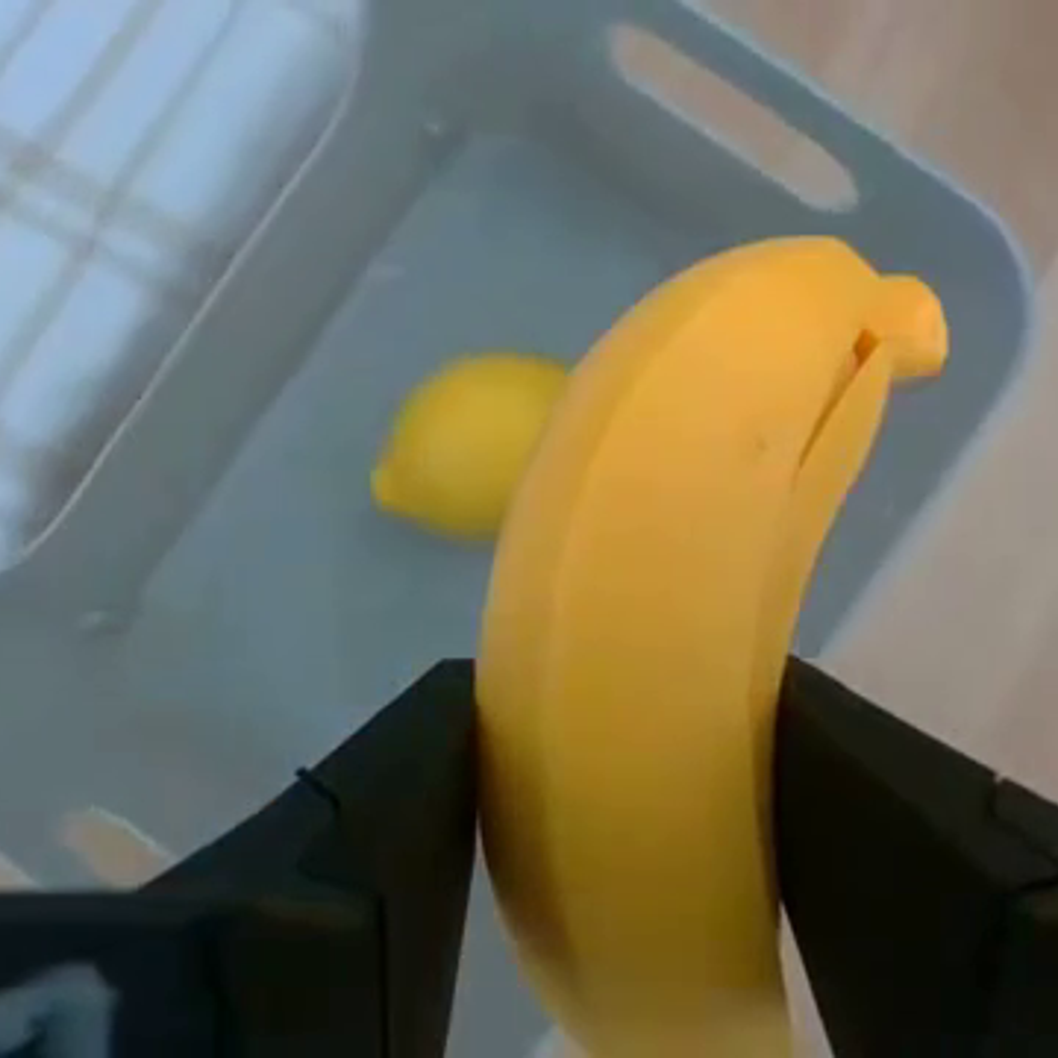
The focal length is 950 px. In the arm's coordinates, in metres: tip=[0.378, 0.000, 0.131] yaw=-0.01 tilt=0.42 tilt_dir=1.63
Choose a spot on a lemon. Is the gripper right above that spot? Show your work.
Lemon: at (474, 412)
Where the gripper would land: (613, 692)
Error right in the image ≈ -0.023 m
Error up in the image ≈ 0.048 m
Image right, in the arm's axes = (cos(yaw), sin(yaw)) = (cos(-0.01), sin(-0.01)) = (1.000, -0.010)
Image up, in the arm's axes = (-sin(yaw), cos(yaw)) = (0.010, 1.000)
Move = error right × image right + error up × image up = -0.023 × (1.000, -0.010) + 0.048 × (0.010, 1.000) = (-0.023, 0.048) m
New position = tip + move = (0.378, 0.000) + (-0.023, 0.048) = (0.355, 0.048) m
Length of the move = √((-0.023)² + 0.048²) = 0.053 m
Lined up (within 0.02 m)? 0.053 ≥ 0.02, so no
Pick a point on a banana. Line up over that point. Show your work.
Banana: at (703, 451)
Where the gripper would land: (613, 692)
Error right in the image ≈ 0.006 m
Error up in the image ≈ 0.024 m
Image right, in the arm's axes = (cos(yaw), sin(yaw)) = (cos(-0.01), sin(-0.01)) = (1.000, -0.010)
Image up, in the arm's axes = (-sin(yaw), cos(yaw)) = (0.010, 1.000)
Move = error right × image right + error up × image up = 0.006 × (1.000, -0.010) + 0.024 × (0.010, 1.000) = (0.006, 0.024) m
New position = tip + move = (0.378, 0.000) + (0.006, 0.024) = (0.384, 0.024) m
Length of the move = √(0.006² + 0.024²) = 0.025 m
Lined up to begin with (within 0.02 m)? 0.025 ≥ 0.02, so no
